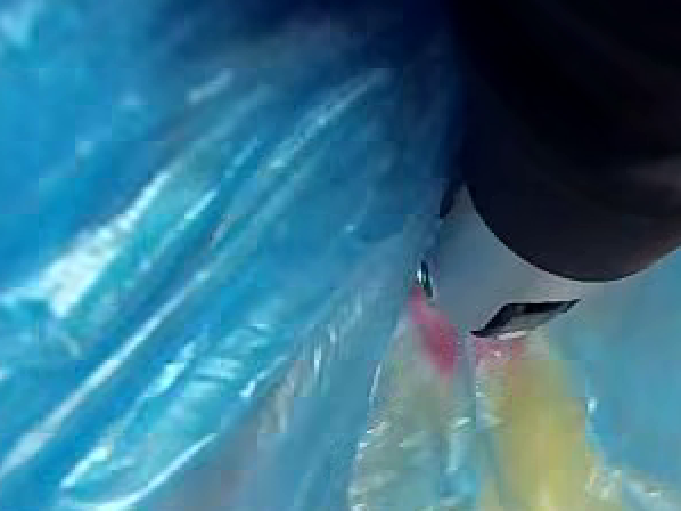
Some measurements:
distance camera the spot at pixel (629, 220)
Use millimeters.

About 69 mm from the camera.

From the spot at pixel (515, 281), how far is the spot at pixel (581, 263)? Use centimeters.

Close to 1.3 cm.

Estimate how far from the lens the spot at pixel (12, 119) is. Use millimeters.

It's roughly 95 mm from the lens.

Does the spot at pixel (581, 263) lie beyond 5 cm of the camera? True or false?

True.

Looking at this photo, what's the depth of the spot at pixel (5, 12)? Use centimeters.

About 8.9 cm.

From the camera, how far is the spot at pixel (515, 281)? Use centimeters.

About 8.7 cm.

